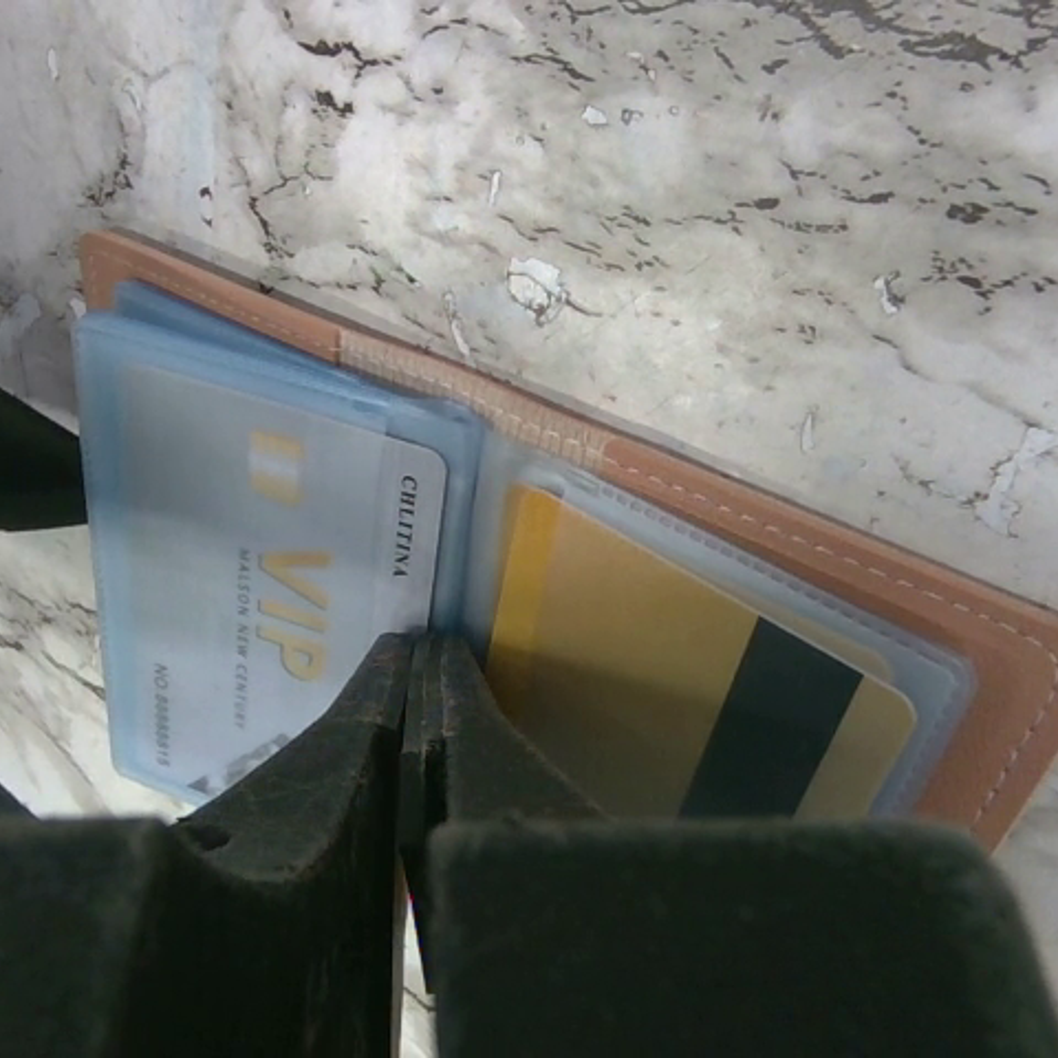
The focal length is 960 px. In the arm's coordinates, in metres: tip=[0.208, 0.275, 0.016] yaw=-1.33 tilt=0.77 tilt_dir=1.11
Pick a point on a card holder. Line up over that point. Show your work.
Card holder: at (1026, 651)
Spot straight below the gripper: (445, 637)
Gap right in the picture ≈ 0.078 m
Gap up in the picture ≈ 0.025 m
Picture right, in the arm's axes = (cos(yaw), sin(yaw)) = (cos(-1.33), sin(-1.33)) = (0.238, -0.971)
Picture up, in the arm's axes = (-sin(yaw), cos(yaw)) = (0.971, 0.238)
Move = gap right · picture right + gap up · picture up = 0.078 · (0.238, -0.971) + 0.025 · (0.971, 0.238) = (0.043, -0.070) m
New position = tip + move = (0.208, 0.275) + (0.043, -0.070) = (0.251, 0.205) m
Length of the move = √(0.043² + (-0.070)²) = 0.082 m
Lined up before moving (within 0.02 m)? 0.082 ≥ 0.02, so no
